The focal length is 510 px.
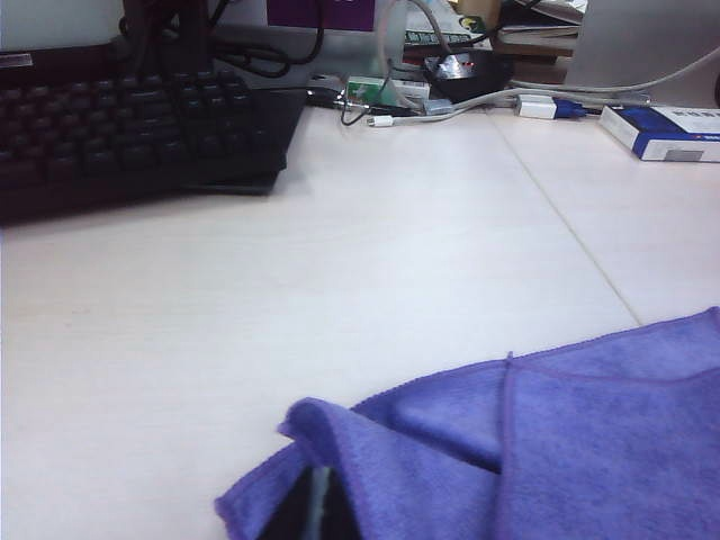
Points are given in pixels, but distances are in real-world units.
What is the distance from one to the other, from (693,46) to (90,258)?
0.659 m

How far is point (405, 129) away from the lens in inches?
20.98

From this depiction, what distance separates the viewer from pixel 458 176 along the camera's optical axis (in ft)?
1.501

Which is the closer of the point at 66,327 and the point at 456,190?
the point at 66,327

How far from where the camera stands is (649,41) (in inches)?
22.91

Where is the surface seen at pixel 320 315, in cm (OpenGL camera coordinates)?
(-2.9, -2.6, -30.3)

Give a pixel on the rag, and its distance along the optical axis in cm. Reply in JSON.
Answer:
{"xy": [541, 438], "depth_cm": 23.1}

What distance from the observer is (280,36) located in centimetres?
53.6

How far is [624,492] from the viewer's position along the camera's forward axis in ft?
0.694

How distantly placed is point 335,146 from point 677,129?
34.9 centimetres

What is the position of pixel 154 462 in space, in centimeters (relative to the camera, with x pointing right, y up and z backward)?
(-9.3, -8.3, -22.3)

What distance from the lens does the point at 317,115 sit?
548 millimetres

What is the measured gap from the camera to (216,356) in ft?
0.895

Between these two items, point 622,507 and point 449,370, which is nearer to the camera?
point 622,507

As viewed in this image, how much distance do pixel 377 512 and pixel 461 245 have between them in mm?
227

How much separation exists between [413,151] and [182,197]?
0.218 m

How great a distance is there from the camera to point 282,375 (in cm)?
26.5

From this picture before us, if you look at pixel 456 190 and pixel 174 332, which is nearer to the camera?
pixel 174 332
